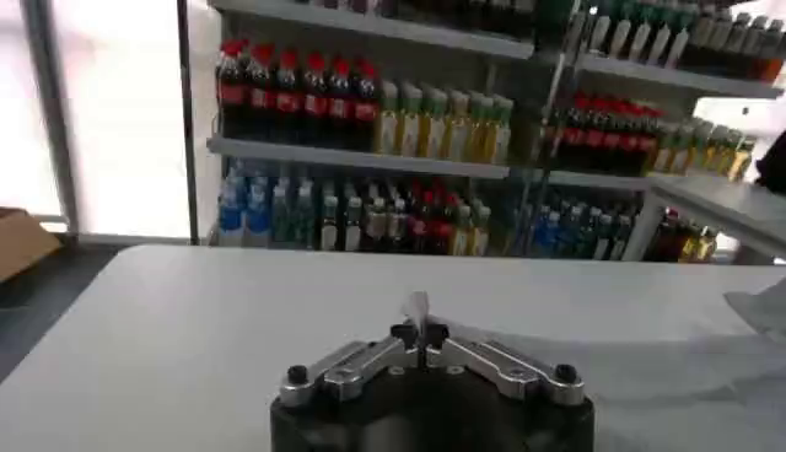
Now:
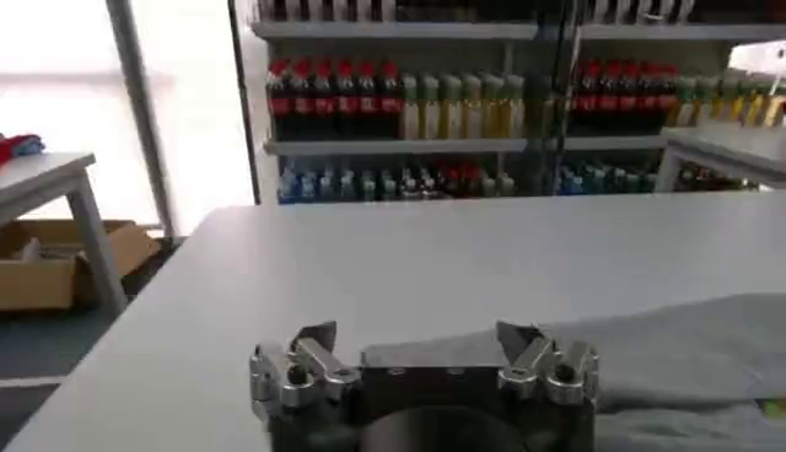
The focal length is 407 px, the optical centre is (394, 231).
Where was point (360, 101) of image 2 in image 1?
[330, 102]
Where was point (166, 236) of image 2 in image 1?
[69, 231]
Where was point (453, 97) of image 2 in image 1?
[436, 112]
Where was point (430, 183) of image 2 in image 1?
[400, 205]
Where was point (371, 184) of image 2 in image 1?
[333, 200]
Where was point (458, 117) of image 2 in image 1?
[439, 134]
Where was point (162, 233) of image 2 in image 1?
[64, 228]
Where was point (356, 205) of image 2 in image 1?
[345, 257]
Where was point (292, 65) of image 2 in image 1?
[251, 48]
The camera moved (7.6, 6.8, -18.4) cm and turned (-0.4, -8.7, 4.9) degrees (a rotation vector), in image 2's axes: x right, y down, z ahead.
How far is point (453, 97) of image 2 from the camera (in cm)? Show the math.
In image 1: (436, 112)
Lens distortion: small
Without the rotation = (436, 112) rotated by (0.4, 8.7, -4.9) degrees = (489, 100)
Parallax in x = 489 - 453 = 36 px
Pixels from centre = 489 - 394 = 95 px
Depth = (focal length * move right - pixels from centre * move ahead) / parallax = (407 * 7.6 - 95 * (-18.4)) / 36 = (3093.2 - (-1748)) / 36 = 4841.2 / 36 = 134.5 cm
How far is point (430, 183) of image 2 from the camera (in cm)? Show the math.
In image 1: (400, 205)
Lens distortion: small
Without the rotation = (400, 205) rotated by (0.4, 8.7, -4.9) degrees = (460, 199)
Parallax in x = 460 - 430 = 30 px
Pixels from centre = 460 - 394 = 66 px
Depth = (focal length * move right - pixels from centre * move ahead) / parallax = (407 * 7.6 - 66 * (-18.4)) / 30 = (3093.2 - (-1214.4)) / 30 = 4307.6 / 30 = 143.6 cm
